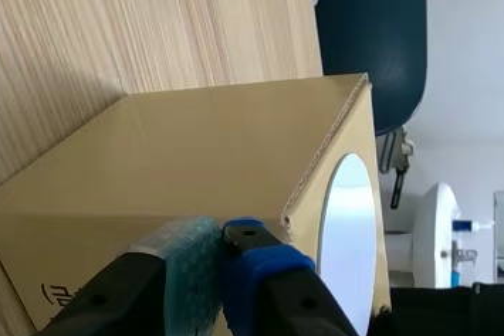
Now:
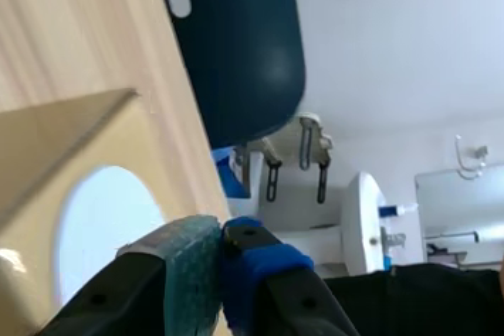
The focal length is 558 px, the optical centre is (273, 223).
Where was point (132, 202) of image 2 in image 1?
[360, 192]
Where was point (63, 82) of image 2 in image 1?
[233, 67]
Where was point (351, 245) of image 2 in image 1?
[421, 256]
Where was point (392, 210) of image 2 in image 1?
[467, 225]
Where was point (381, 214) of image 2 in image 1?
[454, 228]
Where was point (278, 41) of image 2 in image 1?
[405, 42]
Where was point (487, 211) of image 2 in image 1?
out of view
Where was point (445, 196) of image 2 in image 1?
out of view
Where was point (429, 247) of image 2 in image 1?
[497, 267]
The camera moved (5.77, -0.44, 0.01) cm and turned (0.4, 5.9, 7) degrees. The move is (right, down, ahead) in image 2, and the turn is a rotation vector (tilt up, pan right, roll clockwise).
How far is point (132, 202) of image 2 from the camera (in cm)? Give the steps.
Same point in image 1: (360, 192)
Lens distortion: small
Corrected for the turn = (360, 192) rotated by (-0.4, -5.9, -7) degrees = (298, 189)
Disparity in x = 298 - 132 = 166 px
Pixels from centre = 298 - 273 = 25 px
Depth = (focal length * move right - pixels from centre * move ahead) / disparity = (558 * 5.77 - 25 * 0.01) / 166 = (3219.66 - 0.25) / 166 = 3219.41 / 166 = 19.4 cm
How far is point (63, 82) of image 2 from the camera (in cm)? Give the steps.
Same point in image 1: (233, 67)
Lens distortion: small
Corrected for the turn = (233, 67) rotated by (-0.4, -5.9, -7) degrees = (156, 79)
Disparity in x = 156 - 63 = 93 px
Pixels from centre = 156 - 273 = -117 px
Depth = (focal length * move right - pixels from centre * move ahead) / disparity = (558 * 5.77 - (-117) * 0.01) / 93 = (3219.66 - (-1.17)) / 93 = 3220.83 / 93 = 34.6 cm
